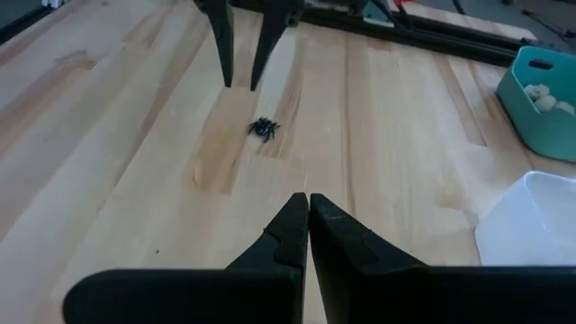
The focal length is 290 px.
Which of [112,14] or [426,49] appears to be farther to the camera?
[426,49]

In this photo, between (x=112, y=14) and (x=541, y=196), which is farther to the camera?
(x=112, y=14)

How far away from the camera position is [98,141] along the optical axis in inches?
9.69

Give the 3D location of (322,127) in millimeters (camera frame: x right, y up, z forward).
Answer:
(39, 36, 304)

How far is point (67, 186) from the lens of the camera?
215 millimetres

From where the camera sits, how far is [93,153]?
0.24 metres

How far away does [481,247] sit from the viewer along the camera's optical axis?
9.24 inches

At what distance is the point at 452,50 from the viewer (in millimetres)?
456

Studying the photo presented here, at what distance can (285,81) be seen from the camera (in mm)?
344

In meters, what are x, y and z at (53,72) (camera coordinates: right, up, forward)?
(-0.232, 0.089, 0.291)

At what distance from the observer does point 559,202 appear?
22.6 cm

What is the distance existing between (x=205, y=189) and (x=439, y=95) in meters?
0.32

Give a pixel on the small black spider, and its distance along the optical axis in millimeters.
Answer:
(263, 128), 289 millimeters

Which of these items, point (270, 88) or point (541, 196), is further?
point (270, 88)

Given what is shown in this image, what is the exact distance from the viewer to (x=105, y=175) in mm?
227

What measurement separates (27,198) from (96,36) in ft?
0.74

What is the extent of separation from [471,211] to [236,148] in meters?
0.22

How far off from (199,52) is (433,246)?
12.70 inches
